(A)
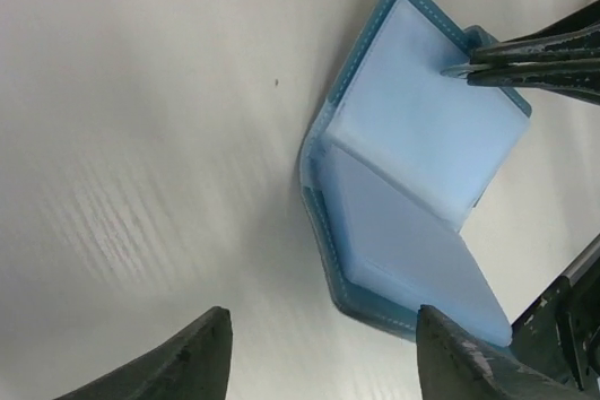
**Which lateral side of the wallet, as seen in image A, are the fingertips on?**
Left

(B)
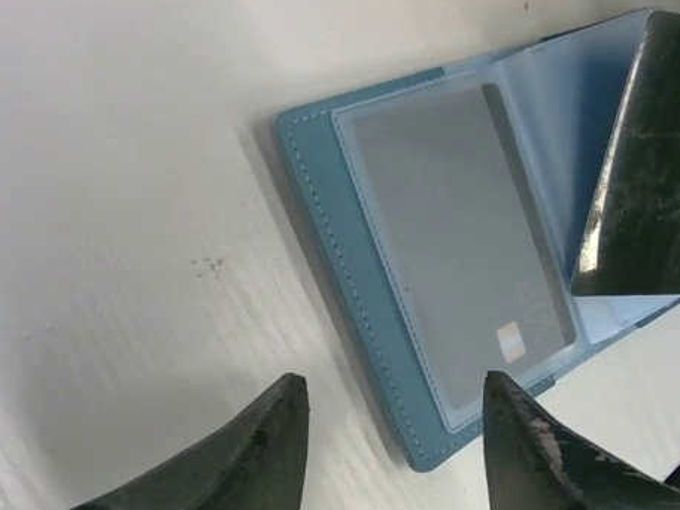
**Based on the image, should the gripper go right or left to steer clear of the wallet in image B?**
Left

